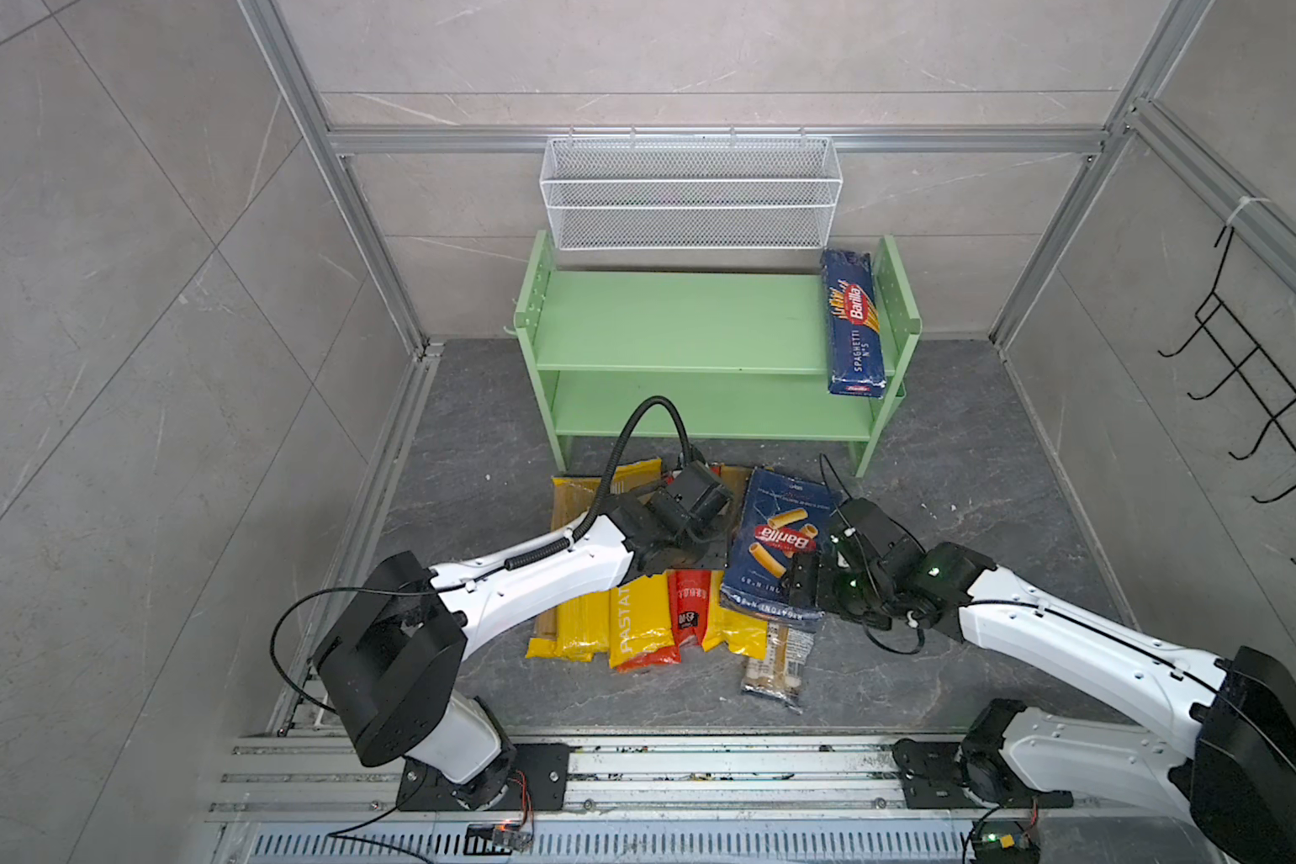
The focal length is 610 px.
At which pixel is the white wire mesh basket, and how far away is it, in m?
(589, 204), 0.952 m
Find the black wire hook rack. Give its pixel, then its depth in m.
(1295, 425), 0.686 m
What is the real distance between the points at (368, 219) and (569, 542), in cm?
77.8
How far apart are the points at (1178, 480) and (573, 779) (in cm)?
89.8
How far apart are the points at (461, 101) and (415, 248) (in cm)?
30.8
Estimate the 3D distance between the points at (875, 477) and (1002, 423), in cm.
28.5
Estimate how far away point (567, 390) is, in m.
0.990
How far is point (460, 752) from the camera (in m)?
0.596
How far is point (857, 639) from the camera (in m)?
0.861
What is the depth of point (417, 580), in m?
0.457
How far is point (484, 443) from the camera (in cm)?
107.2
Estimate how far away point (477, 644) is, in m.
0.471
